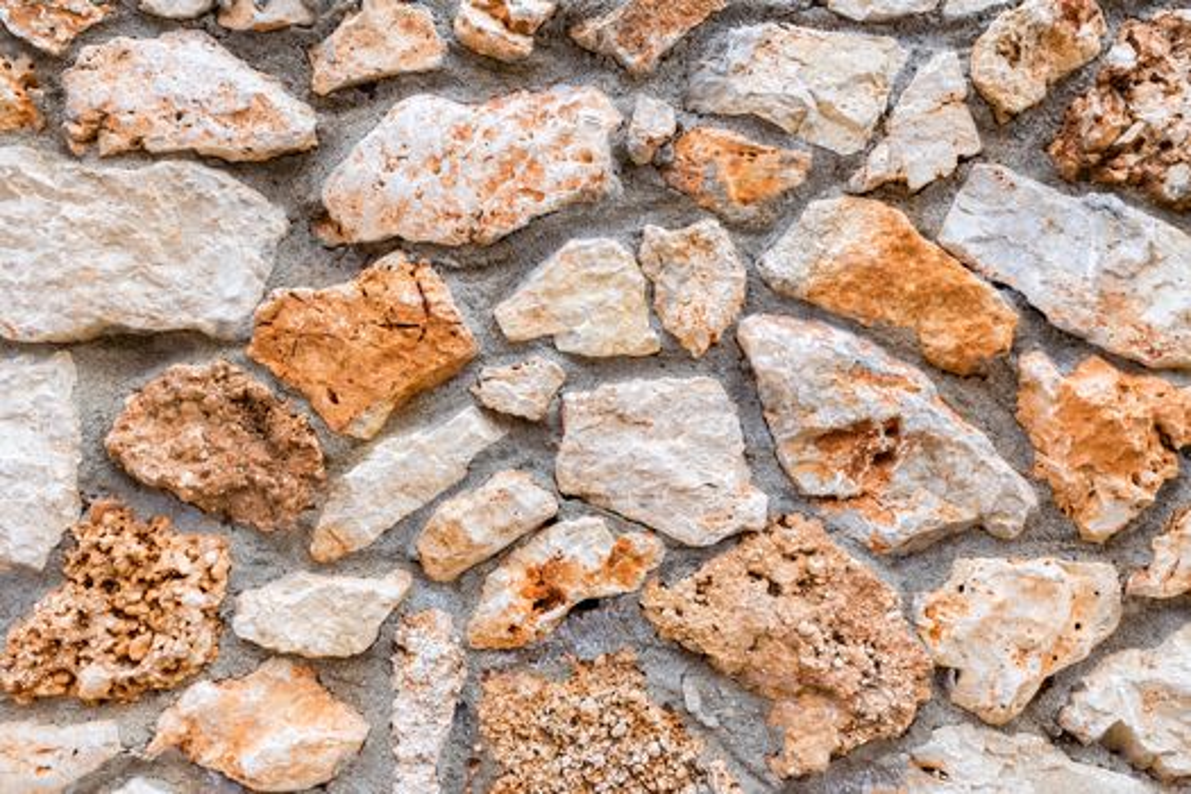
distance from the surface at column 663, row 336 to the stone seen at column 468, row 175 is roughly 0.3 m
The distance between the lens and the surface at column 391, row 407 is 1.9 m.
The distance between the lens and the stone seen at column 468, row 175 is 1.9 m.
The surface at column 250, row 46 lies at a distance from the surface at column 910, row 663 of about 1.0 m.
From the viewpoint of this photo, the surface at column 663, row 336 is 1.9 m away.
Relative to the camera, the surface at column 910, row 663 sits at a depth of 1.9 m.
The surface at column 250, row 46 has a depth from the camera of 1.9 m.
